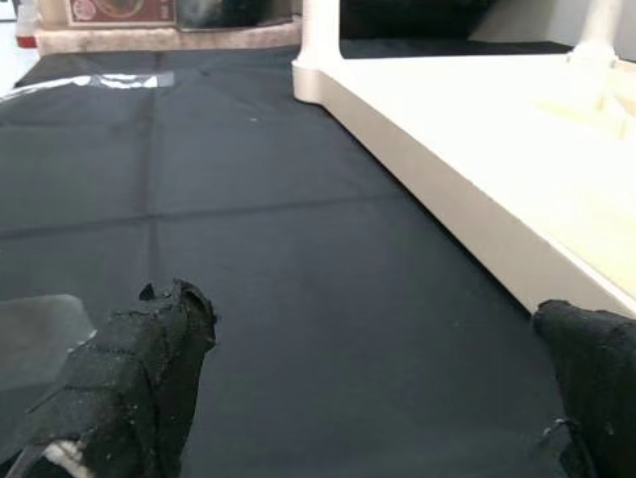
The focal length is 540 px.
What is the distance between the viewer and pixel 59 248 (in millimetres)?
268

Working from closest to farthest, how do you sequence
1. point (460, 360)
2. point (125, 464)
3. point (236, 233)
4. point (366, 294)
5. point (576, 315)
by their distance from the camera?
point (125, 464)
point (576, 315)
point (460, 360)
point (366, 294)
point (236, 233)

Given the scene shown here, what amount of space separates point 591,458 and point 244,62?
2.189 feet

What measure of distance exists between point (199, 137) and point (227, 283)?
0.21m

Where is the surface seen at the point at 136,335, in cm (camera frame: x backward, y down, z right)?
(-7.7, 1.4, -2.6)

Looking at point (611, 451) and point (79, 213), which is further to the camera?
point (79, 213)

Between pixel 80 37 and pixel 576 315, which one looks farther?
pixel 80 37

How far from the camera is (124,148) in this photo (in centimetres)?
39.7

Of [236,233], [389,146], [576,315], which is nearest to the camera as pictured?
[576,315]

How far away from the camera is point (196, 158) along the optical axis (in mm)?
380

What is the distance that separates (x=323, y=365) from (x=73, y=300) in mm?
112

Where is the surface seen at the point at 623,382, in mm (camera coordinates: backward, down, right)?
(-73, 20, 43)

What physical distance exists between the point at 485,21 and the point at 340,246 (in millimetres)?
701

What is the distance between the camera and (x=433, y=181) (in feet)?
0.95

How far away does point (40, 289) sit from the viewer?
0.24 meters

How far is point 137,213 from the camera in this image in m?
0.30

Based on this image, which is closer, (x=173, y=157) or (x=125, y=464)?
(x=125, y=464)

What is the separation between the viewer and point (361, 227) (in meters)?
0.29

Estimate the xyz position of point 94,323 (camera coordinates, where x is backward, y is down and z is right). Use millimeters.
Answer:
(-216, 33, -88)

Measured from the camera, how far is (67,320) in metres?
0.22

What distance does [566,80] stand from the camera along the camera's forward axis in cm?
50.6

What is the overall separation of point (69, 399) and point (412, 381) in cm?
14.0

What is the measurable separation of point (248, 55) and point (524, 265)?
584mm
